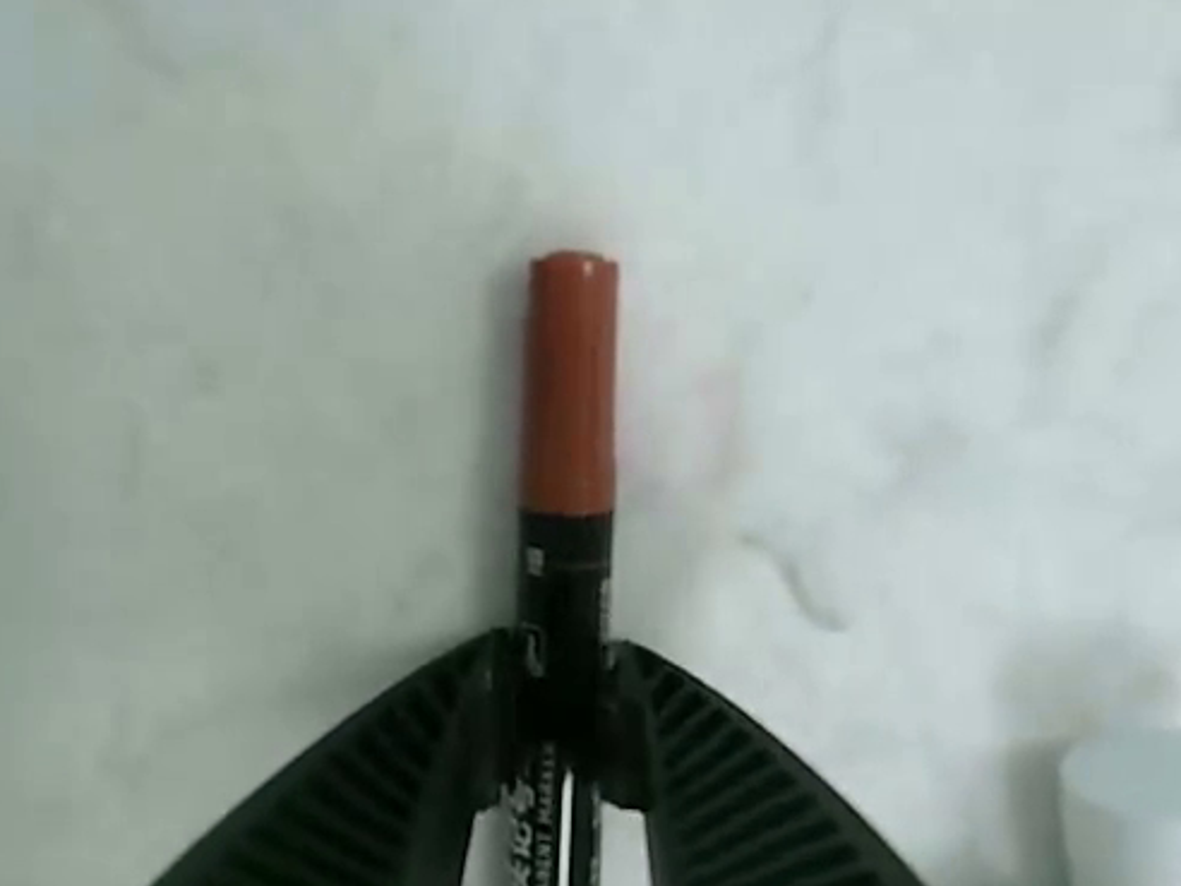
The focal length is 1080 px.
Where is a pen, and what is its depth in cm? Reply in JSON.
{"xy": [574, 392], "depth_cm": 12.4}
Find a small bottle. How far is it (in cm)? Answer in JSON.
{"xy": [1162, 836], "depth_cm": 12.6}
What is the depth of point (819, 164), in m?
0.120
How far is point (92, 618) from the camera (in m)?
0.132
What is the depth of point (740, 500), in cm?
13.1
